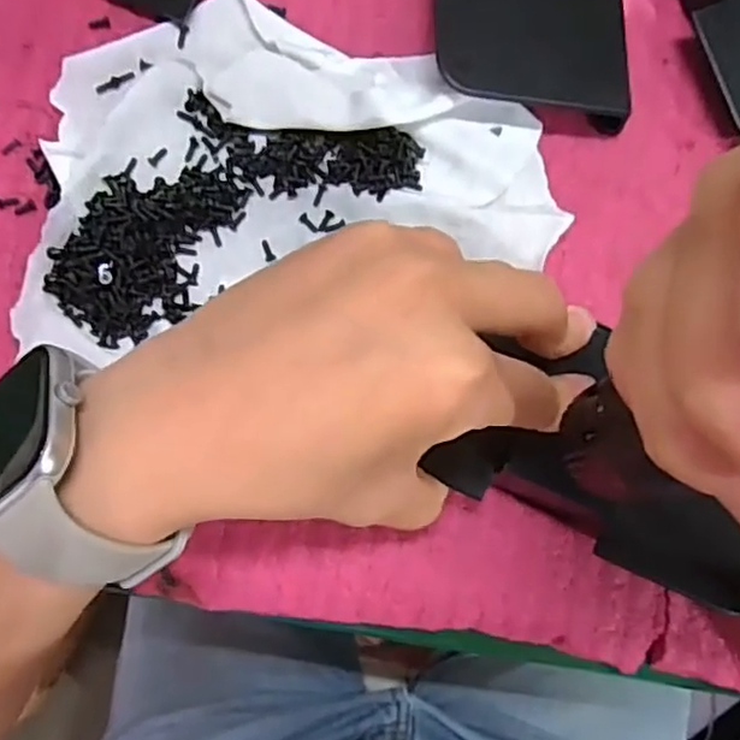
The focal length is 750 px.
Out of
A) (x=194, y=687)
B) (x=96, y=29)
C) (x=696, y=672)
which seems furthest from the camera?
(x=194, y=687)

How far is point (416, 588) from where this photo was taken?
10.20 inches

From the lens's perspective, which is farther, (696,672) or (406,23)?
(406,23)

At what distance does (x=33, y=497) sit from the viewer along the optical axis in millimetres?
175

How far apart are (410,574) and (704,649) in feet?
0.344

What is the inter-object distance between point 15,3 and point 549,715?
46.8 cm

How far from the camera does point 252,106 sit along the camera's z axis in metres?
0.277

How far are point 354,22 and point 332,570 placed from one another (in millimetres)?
210

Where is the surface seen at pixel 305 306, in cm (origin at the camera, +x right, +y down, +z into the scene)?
(-1.7, -1.5, 18.5)

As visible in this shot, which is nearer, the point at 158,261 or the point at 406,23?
the point at 158,261

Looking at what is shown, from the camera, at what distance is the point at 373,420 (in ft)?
0.589

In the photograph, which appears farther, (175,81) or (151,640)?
(151,640)

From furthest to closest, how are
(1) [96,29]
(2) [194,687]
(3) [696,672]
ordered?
1. (2) [194,687]
2. (1) [96,29]
3. (3) [696,672]

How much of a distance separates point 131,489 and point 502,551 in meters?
0.137

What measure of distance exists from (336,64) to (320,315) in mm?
145

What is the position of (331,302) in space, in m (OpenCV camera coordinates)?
(-0.010, -0.016, 0.183)

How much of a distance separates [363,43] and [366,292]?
157 mm

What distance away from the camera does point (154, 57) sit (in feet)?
0.929

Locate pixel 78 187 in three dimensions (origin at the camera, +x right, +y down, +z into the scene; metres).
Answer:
(-0.105, -0.065, 0.268)

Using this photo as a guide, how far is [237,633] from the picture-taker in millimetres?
500

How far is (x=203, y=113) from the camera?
0.926 ft

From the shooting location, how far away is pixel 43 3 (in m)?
0.289

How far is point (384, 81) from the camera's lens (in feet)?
0.917
